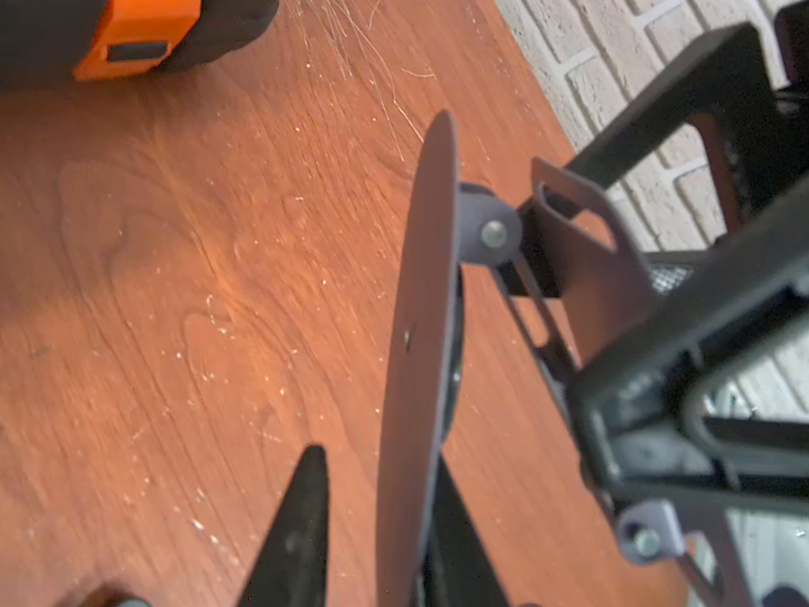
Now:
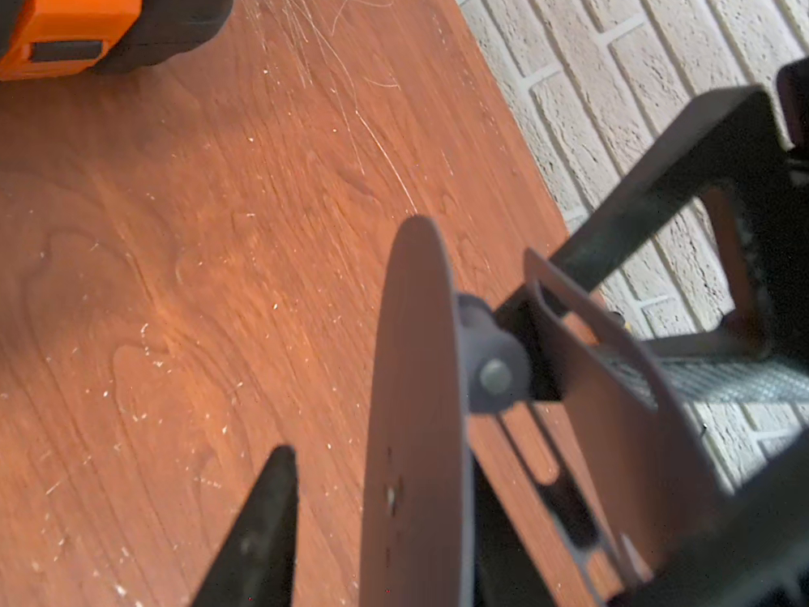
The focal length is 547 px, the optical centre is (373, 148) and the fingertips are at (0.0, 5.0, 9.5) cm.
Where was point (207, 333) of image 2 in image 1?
[264, 304]
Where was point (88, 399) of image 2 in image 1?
[165, 360]
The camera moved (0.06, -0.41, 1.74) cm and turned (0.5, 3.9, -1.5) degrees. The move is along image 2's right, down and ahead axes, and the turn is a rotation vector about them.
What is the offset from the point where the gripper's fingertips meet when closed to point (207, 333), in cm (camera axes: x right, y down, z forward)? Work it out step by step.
Match in image 1: (264, 304)
Lens distortion: small, but non-square pixels can throw off triangulation
Depth ~ 22.3 cm
Right of the camera ~ -6.7 cm
Down from the camera ~ 7.0 cm
From the fingertips = (right, down, depth) - fingertips = (-6.7, 7.0, 22.3) - (0.0, 5.0, 9.5) = (-6.7, 2.0, 12.8) cm
Between the fingers? no
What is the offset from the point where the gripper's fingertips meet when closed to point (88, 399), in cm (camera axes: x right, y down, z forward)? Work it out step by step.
Match in image 1: (165, 360)
Lens distortion: small
Without the rotation = (165, 360) rotated by (-0.5, -3.9, 1.5) degrees = (115, 366)
Shift in y = 366 - 399 = -33 px
Pixels from centre = 366 - 148 = 218 px
Depth = (focal length * move down - pixels from centre * move ahead) / shift = (547 * (-0.41) - 218 * 1.74) / (-33) = (-224.27 - 379.32) / (-33) = -603.59 / (-33) = 18.3 cm
Right of the camera ~ -9.5 cm
Down from the camera ~ 7.9 cm
From the fingertips = (right, down, depth) - fingertips = (-9.5, 7.9, 18.3) - (0.0, 5.0, 9.5) = (-9.5, 2.9, 8.8) cm
Between the fingers? no
